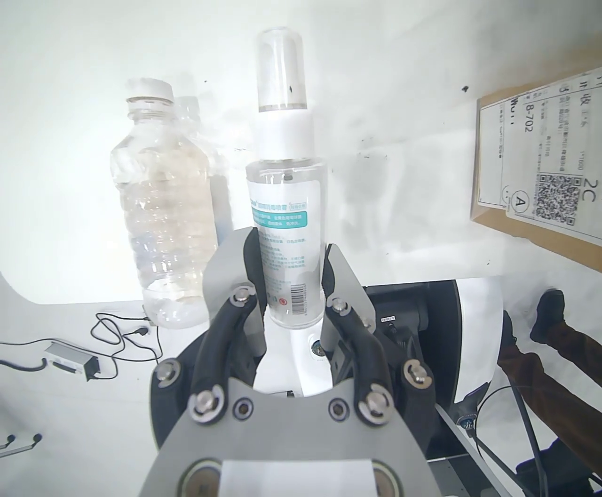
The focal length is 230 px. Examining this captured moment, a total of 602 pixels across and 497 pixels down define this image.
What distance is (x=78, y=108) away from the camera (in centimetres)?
18.0

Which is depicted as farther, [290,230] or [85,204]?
[85,204]

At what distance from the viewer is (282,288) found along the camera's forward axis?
0.122m

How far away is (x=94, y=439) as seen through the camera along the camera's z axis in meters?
1.342

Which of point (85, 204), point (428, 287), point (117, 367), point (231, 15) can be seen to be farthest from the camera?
point (117, 367)

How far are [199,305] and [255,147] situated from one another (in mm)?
148

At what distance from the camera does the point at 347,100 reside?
0.561ft

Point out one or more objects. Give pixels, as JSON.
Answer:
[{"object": "clear spray bottle", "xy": [284, 187]}, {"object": "clear water bottle", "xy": [162, 202]}]

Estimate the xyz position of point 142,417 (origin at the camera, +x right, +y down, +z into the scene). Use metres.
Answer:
(-0.875, 0.968, 1.233)

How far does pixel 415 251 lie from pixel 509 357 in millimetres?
1138

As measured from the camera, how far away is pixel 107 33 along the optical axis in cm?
15.8

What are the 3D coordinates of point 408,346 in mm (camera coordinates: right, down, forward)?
(354, 291, 674)

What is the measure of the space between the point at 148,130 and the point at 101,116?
0.082m

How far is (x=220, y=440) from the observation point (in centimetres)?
5.1

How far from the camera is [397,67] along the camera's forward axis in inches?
6.32

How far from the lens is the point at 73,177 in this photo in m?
0.201

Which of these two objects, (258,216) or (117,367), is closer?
(258,216)

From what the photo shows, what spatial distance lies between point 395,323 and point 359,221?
22.71 inches
